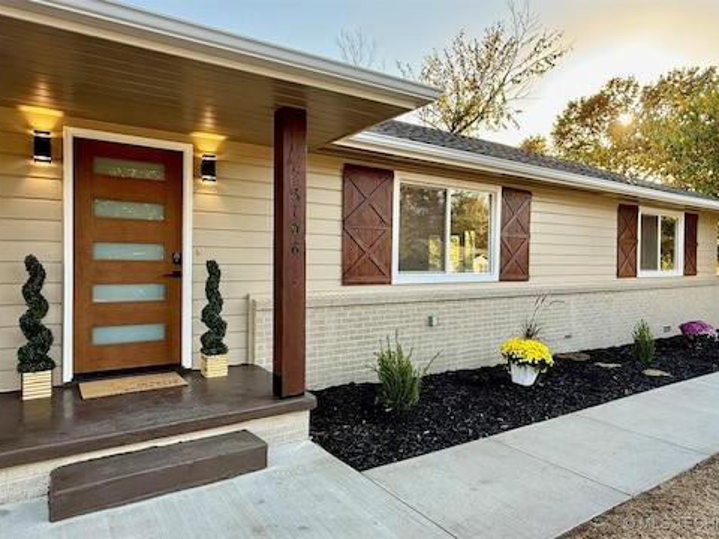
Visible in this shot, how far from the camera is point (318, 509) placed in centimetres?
266

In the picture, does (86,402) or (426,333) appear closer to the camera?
(86,402)

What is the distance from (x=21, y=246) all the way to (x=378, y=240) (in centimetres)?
338

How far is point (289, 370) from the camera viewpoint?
3607mm

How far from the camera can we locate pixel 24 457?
265 cm

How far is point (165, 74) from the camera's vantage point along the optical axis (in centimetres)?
294

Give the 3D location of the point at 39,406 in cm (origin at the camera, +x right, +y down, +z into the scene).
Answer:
(-225, 96, 339)

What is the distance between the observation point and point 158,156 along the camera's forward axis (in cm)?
436

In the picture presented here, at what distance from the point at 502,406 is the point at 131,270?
378cm

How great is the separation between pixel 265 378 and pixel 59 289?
71.8 inches

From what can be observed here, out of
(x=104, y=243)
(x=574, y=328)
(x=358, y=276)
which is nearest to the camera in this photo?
(x=104, y=243)

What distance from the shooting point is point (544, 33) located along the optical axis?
16.0 metres

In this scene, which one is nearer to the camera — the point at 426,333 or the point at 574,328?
the point at 426,333

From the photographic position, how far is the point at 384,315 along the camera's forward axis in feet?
18.0

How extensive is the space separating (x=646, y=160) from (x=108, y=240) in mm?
20197

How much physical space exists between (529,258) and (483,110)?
464 inches

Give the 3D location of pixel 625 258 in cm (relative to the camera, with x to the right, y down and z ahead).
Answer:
(483, -20, 844)

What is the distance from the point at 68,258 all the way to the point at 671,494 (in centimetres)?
471

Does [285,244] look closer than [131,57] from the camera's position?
No

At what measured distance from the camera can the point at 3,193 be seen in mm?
3710

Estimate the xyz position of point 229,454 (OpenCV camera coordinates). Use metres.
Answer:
(-0.82, 1.17, 3.01)

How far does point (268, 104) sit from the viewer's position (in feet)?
11.5

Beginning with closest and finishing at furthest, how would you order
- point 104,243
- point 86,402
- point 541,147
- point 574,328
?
1. point 86,402
2. point 104,243
3. point 574,328
4. point 541,147
